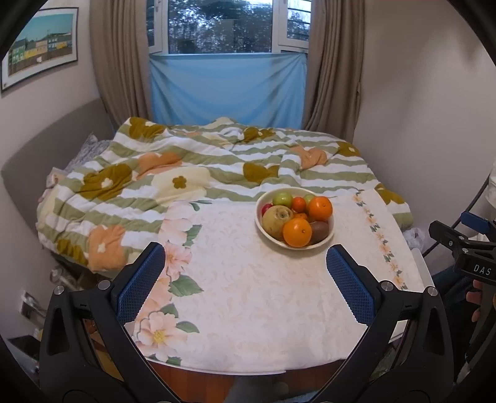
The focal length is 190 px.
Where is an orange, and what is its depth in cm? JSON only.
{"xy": [297, 231], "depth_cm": 34.7}
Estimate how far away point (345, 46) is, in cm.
99.9
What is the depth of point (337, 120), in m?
1.435
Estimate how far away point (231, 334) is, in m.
0.258
